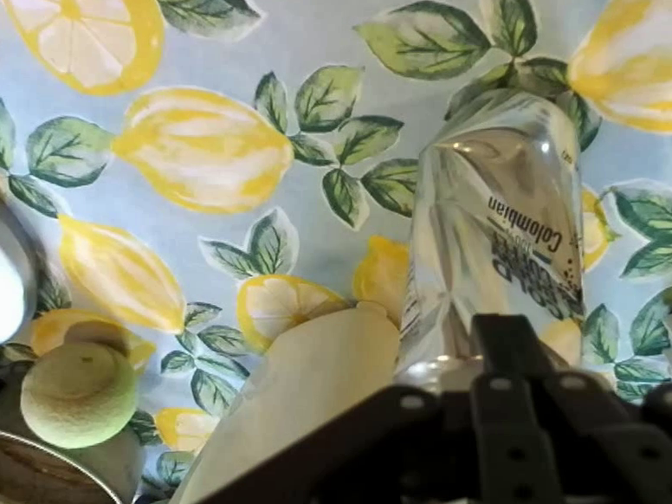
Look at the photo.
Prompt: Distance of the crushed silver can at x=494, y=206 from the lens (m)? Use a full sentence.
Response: Relative to the camera, the crushed silver can at x=494, y=206 sits at a depth of 0.200 m.

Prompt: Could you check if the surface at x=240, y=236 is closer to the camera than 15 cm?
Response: No

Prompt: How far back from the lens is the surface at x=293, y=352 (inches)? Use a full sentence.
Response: The z-distance from the camera to the surface at x=293, y=352 is 13.9 in.

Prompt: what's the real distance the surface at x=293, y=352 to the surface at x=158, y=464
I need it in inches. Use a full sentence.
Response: The Euclidean distance from the surface at x=293, y=352 to the surface at x=158, y=464 measures 9.3 in.

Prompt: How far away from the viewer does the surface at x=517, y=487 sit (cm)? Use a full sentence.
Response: The distance between the lens and the surface at x=517, y=487 is 8.7 cm.

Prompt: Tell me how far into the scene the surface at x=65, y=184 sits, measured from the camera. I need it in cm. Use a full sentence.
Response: From the lens, the surface at x=65, y=184 is about 35.8 cm away.

